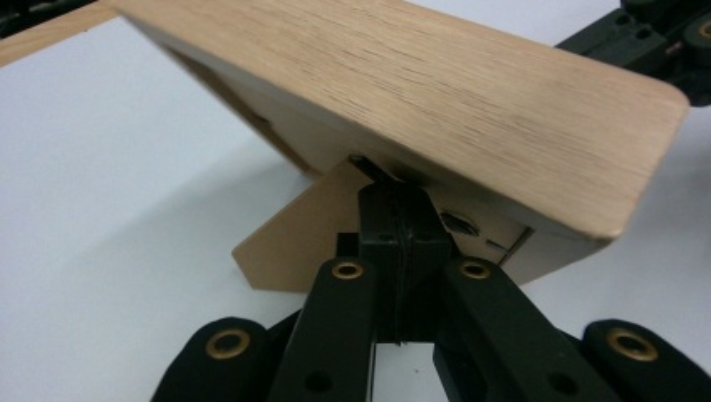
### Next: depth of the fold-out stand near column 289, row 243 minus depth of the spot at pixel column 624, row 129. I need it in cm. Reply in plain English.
by 7.9 cm

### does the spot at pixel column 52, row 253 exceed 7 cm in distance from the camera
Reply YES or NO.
YES

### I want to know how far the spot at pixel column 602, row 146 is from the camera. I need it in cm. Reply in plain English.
It's about 6.6 cm away.

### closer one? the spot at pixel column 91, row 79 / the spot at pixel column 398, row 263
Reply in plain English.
The spot at pixel column 398, row 263, by the look of it.

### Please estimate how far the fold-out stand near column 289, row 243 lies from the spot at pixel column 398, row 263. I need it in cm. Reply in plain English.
~7.8 cm

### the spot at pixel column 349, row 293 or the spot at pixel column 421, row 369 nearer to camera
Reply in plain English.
Looks like the spot at pixel column 349, row 293.

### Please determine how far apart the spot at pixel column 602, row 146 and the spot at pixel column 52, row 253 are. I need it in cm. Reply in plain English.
22.9 cm

